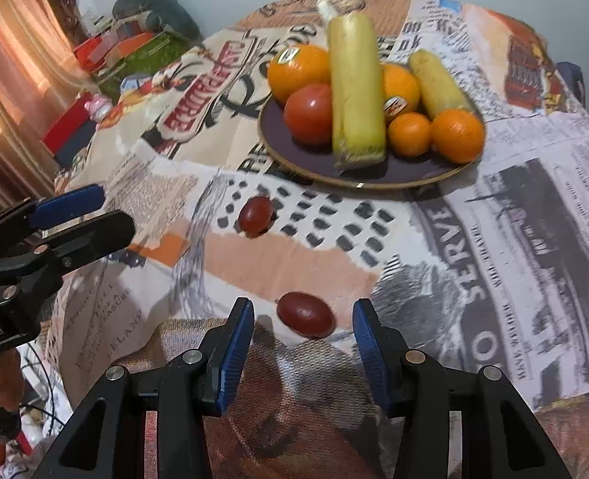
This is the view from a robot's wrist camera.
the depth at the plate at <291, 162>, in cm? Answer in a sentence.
The depth of the plate at <291, 162> is 17.9cm.
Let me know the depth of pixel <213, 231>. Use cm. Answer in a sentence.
The range from the camera to pixel <213, 231> is 18.1cm.
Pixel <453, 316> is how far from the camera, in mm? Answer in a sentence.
Along the camera's viewing axis, pixel <453, 316> is 119mm out.
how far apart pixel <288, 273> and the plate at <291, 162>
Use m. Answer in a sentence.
The direct distance between pixel <288, 273> and the plate at <291, 162> works out to 0.078m.
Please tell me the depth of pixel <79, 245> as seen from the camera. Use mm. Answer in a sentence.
Seen from the camera, pixel <79, 245> lies at a depth of 85mm.
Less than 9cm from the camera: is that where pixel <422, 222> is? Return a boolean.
false
